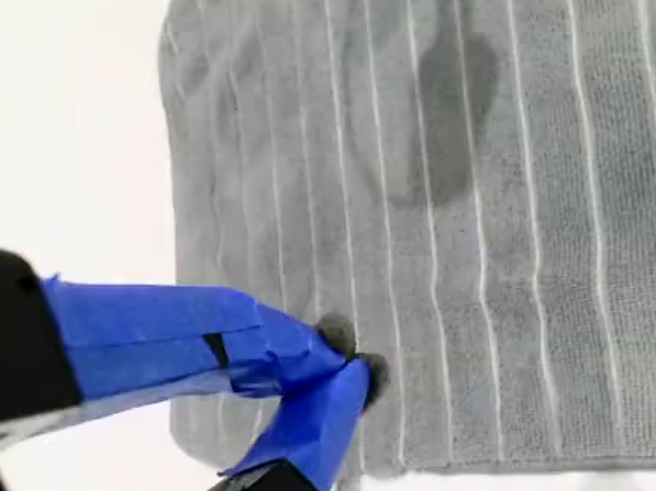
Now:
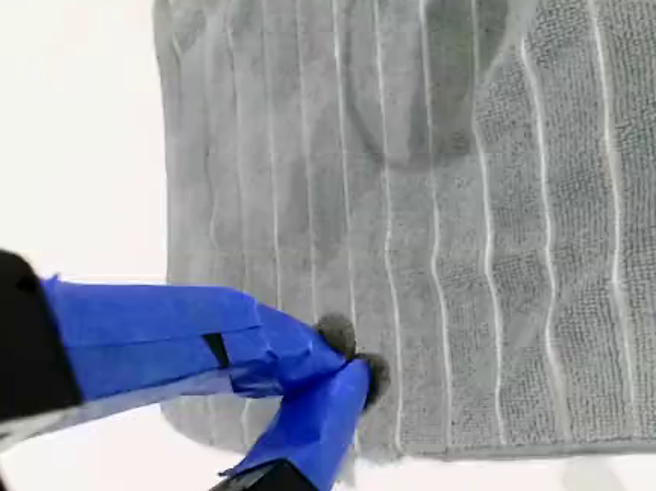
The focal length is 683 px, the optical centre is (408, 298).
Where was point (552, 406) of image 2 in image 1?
[546, 425]
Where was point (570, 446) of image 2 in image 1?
[563, 463]
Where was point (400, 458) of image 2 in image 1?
[404, 473]
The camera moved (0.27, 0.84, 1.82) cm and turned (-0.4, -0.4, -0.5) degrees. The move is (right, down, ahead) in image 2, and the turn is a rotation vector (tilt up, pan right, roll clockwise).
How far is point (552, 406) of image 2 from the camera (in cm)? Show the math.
In image 1: (546, 425)
Lens distortion: small
With the camera's turn undone = (546, 425) rotated by (0.4, 0.4, 0.5) degrees = (550, 421)
Parallax in y = 421 − 406 = 15 px
Pixels from centre = 421 − 298 = 123 px
Depth = (focal length × move down − pixels from centre × move ahead) / parallax = (683 × 0.84 − 123 × 1.82) / 15 = (573.72 − 223.86) / 15 = 349.86 / 15 = 23.3 cm
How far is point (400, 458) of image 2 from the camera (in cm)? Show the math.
In image 1: (404, 473)
Lens distortion: small
With the camera's turn undone = (404, 473) rotated by (0.4, 0.4, 0.5) degrees = (407, 468)
Parallax in y = 468 − 458 = 10 px
Pixels from centre = 468 − 298 = 170 px
Depth = (focal length × move down − pixels from centre × move ahead) / parallax = (683 × 0.84 − 170 × 1.82) / 10 = (573.72 − 309.4) / 10 = 264.32 / 10 = 26.4 cm
